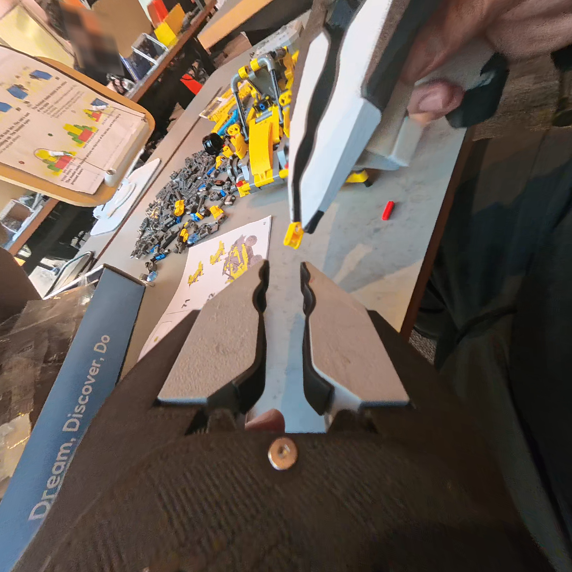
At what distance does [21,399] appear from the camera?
217 mm

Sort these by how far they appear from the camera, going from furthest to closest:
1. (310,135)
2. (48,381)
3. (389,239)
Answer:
1. (48,381)
2. (389,239)
3. (310,135)

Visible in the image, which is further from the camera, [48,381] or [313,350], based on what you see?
[48,381]

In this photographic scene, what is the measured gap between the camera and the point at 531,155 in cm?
23.5

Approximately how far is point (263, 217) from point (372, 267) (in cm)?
14.5

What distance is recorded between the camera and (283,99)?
0.234m

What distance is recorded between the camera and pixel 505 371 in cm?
19.1

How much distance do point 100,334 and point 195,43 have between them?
7.613ft

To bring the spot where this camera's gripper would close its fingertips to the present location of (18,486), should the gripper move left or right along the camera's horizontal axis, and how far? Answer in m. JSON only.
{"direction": "left", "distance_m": 0.199}

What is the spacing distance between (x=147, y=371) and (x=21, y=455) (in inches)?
9.34

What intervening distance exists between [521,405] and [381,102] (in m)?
0.218

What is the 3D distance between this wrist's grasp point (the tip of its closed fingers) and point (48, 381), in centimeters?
27.2

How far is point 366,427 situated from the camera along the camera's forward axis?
0.204ft

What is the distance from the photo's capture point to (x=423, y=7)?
83 mm

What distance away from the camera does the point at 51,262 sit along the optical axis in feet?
5.188

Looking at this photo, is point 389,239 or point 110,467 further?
point 389,239

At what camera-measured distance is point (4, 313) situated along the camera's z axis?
0.285 metres

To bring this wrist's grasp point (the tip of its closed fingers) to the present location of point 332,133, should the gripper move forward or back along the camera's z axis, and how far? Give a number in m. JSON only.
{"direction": "back", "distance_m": 0.043}

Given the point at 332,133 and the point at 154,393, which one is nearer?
the point at 154,393

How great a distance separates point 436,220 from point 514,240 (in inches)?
4.62

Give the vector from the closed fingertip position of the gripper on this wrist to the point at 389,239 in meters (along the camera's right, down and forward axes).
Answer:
(0.076, -0.019, 0.023)

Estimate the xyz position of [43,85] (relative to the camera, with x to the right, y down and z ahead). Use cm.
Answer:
(-47.2, -39.0, 46.8)

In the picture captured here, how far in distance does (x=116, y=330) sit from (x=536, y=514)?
1.278ft

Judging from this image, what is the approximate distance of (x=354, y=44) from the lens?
10.3cm

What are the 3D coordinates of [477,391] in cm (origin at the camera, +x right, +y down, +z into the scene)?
(15.8, 8.7, 19.8)

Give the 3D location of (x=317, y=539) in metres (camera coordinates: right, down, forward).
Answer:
(0.005, 0.042, 0.040)

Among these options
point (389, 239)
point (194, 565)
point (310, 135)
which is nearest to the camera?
point (194, 565)
